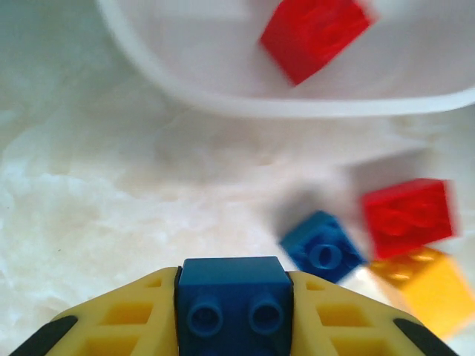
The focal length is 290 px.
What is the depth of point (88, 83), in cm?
15.1
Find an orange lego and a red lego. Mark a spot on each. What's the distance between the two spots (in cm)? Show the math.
Orange lego: pixel (423, 282), depth ≈ 14.6 cm
Red lego: pixel (408, 216), depth ≈ 15.4 cm
Difference in the image plane ≈ 3.2 cm
Depth difference = 15.4 - 14.6 = 0.8 cm
Distance = √(difference in the image plane² + depth difference²) = √(3.2² + 0.8²) = 3.3 cm
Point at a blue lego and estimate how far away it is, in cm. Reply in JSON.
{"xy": [234, 302], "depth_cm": 7.4}
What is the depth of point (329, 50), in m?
0.124
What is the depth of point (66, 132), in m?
0.152
